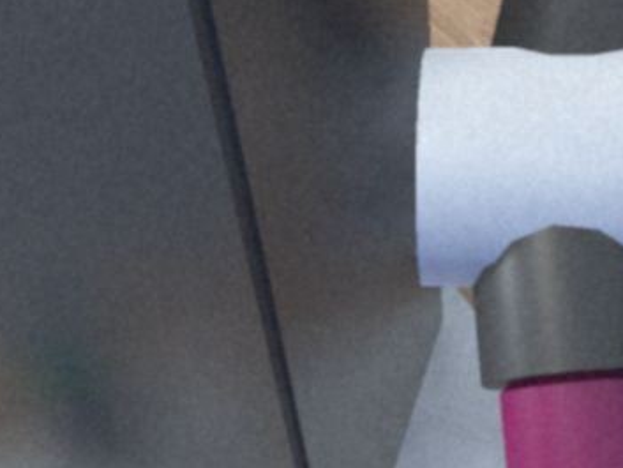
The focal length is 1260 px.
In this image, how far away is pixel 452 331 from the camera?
83.9 cm

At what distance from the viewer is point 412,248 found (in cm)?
71.0

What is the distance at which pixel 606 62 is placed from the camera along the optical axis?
1.284 ft

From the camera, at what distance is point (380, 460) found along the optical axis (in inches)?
28.68

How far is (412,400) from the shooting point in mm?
790

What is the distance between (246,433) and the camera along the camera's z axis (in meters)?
0.557
